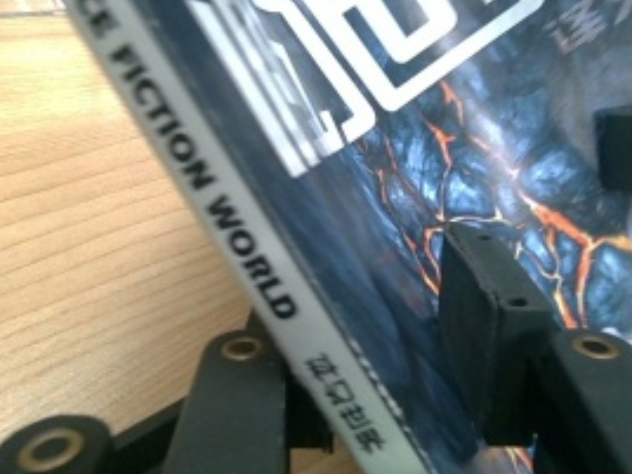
Guess how far pixel (463, 41) is from the lens. Give it in cm.
=> 13.8 centimetres
Need the closer of pixel (317, 402) and pixel (425, 220) to the camera.
=> pixel (317, 402)
Tell me the distance from the viewpoint to pixel (463, 135). Give it in cm.
=> 14.2 centimetres
pixel (425, 128) vs pixel (345, 364), which is further away
=> pixel (425, 128)
